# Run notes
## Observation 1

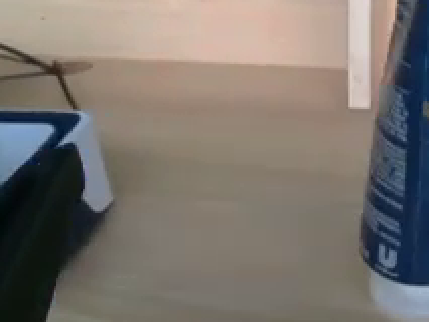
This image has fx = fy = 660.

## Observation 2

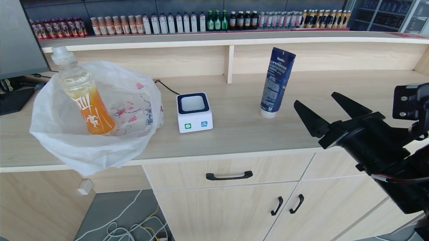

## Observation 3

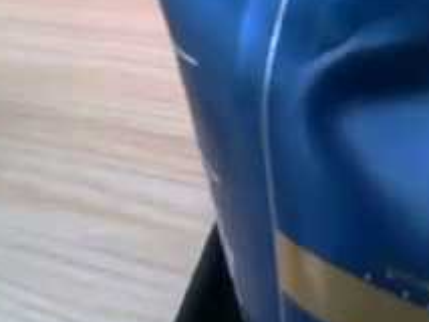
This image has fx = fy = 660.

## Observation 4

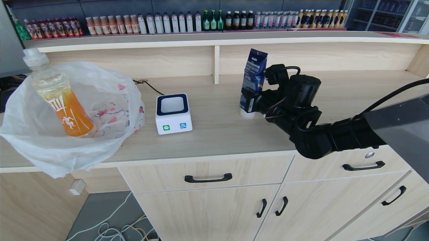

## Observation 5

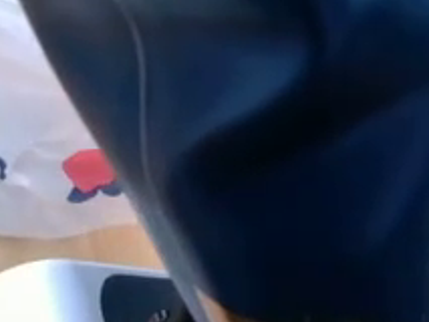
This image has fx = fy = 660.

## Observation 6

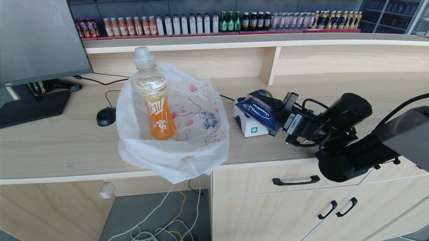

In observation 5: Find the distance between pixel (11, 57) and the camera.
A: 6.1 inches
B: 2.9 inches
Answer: A
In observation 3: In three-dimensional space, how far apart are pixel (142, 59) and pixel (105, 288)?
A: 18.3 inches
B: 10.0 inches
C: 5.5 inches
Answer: C
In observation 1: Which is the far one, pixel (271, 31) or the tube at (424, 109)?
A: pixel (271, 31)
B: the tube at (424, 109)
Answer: A
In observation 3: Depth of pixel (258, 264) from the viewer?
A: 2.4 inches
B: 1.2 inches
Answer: A
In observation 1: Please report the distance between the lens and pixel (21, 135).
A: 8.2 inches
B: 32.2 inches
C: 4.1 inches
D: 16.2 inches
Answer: D
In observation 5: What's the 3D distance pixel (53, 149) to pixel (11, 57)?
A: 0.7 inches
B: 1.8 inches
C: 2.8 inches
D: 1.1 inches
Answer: B
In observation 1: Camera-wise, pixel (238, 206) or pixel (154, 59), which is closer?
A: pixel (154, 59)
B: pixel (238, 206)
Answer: B
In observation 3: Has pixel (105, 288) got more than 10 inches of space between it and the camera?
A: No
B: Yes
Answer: A
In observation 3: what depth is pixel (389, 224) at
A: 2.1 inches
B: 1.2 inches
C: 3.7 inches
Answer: A
